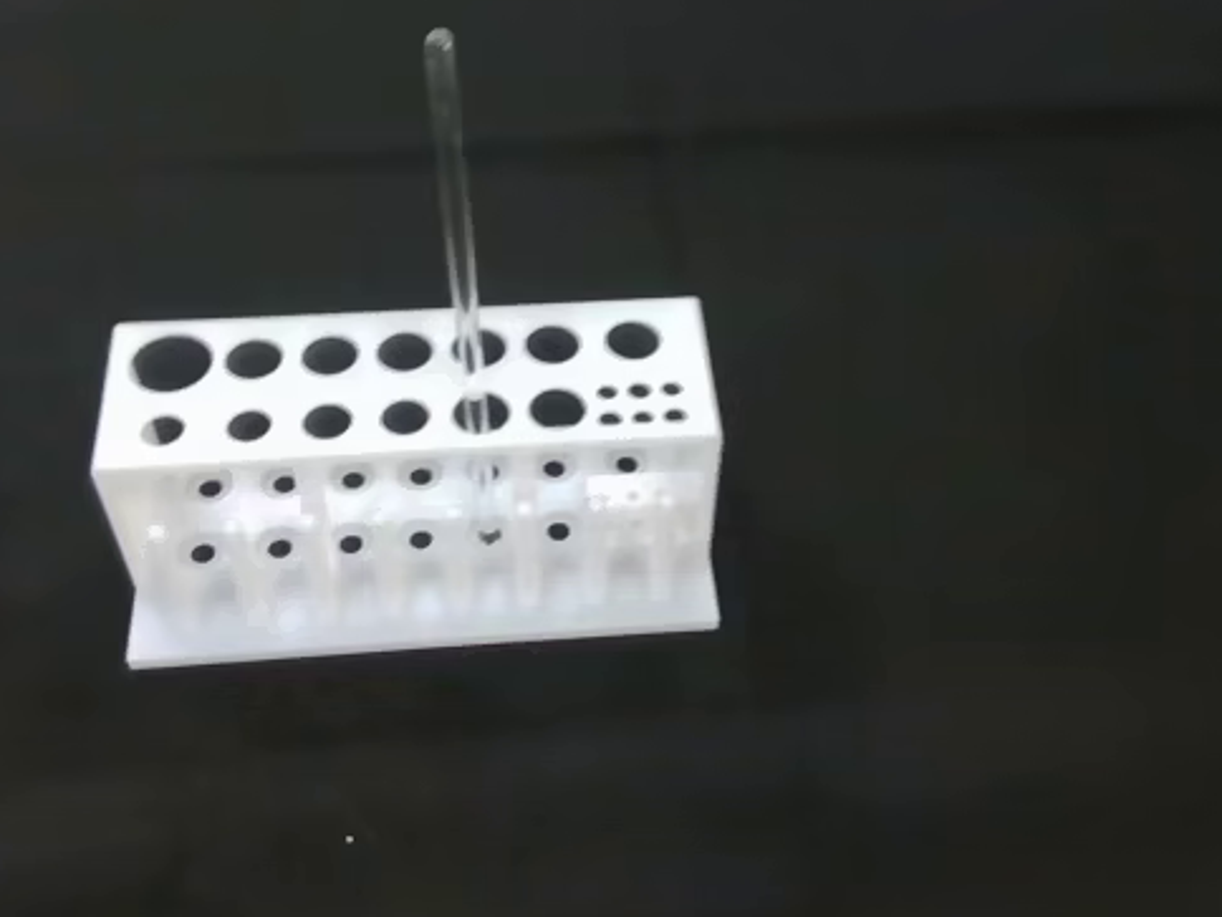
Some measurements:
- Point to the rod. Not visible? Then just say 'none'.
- (453,233)
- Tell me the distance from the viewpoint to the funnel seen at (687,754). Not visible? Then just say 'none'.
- none
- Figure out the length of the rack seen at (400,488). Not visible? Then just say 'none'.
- Approx. 0.228 m
